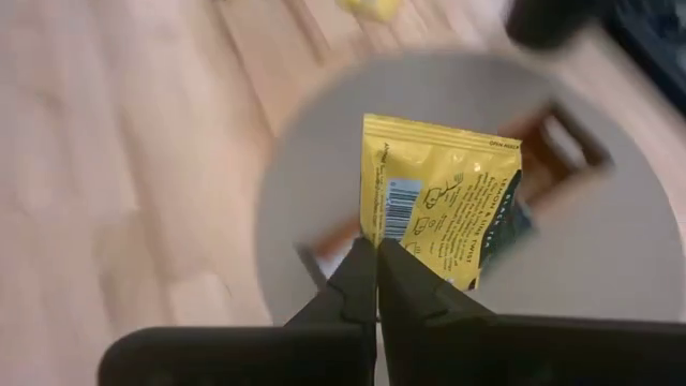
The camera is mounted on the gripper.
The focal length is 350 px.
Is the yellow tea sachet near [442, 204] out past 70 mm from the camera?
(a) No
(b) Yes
(b)
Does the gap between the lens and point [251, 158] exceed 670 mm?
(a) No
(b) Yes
(a)
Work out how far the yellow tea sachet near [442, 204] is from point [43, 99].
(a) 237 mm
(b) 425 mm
(b)
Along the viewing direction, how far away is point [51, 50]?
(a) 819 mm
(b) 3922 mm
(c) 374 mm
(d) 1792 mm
(c)
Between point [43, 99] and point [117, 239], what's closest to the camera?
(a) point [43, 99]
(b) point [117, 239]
(b)
